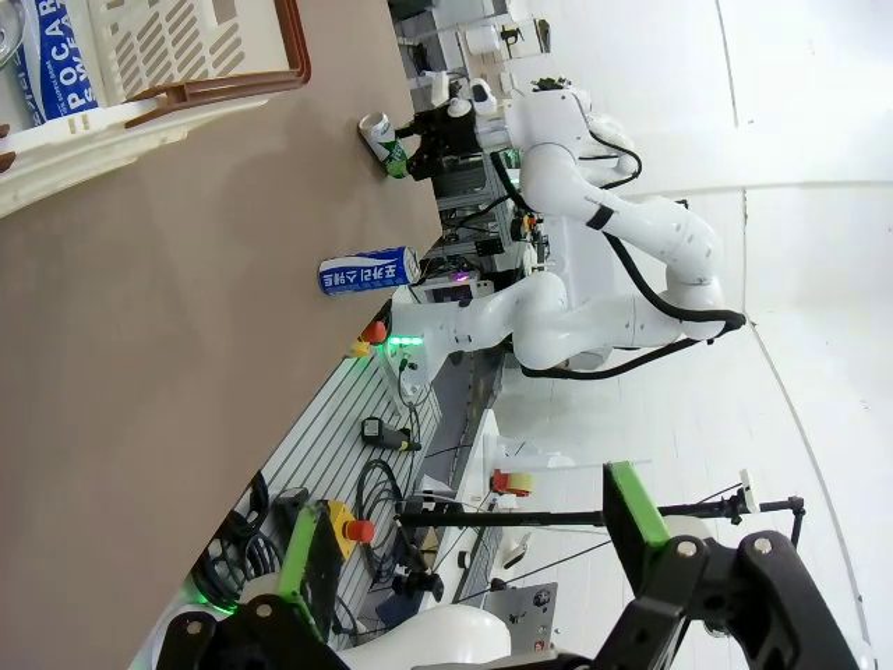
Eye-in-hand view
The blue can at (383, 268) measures 5.0 centimeters across.
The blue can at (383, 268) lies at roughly 66.5 centimeters from the camera.
